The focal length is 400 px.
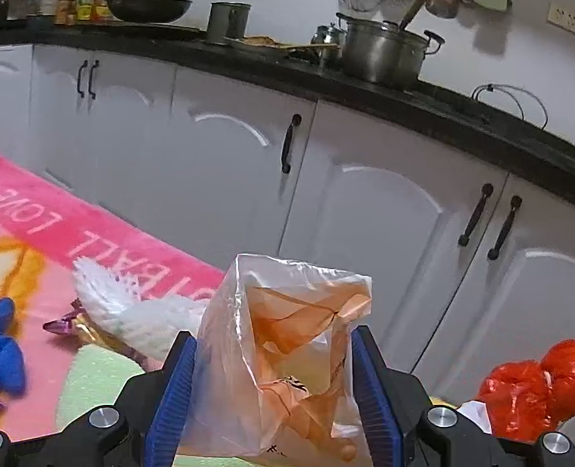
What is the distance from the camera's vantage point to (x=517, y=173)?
23.54 inches

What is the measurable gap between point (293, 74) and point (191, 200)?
0.435 meters

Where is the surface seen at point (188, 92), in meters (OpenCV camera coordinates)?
(-0.238, -0.345, 0.911)

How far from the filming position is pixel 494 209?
0.646 meters

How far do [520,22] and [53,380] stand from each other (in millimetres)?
1329

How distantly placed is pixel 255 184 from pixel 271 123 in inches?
5.79

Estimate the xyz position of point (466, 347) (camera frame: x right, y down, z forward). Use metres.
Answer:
(0.373, 0.231, 0.743)

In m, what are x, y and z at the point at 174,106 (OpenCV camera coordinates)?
(-0.281, -0.323, 0.944)

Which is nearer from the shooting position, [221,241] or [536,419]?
[536,419]

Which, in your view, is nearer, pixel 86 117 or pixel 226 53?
pixel 226 53

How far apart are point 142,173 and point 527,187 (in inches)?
37.87

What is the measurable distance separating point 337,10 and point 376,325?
3.304ft

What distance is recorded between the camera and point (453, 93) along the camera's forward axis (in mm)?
1065

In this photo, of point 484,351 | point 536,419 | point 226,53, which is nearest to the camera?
point 536,419

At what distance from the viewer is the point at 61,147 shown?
1.271 metres

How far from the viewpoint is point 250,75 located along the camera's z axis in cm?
80.3

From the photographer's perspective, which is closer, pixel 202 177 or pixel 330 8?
pixel 202 177

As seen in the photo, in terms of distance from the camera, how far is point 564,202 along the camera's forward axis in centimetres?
57.2

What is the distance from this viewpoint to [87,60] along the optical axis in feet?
3.518

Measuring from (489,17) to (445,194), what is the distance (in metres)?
0.725

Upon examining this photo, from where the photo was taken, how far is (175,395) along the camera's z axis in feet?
0.291

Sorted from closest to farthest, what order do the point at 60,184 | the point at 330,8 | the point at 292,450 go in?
the point at 292,450 → the point at 330,8 → the point at 60,184

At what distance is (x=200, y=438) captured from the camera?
0.102 meters
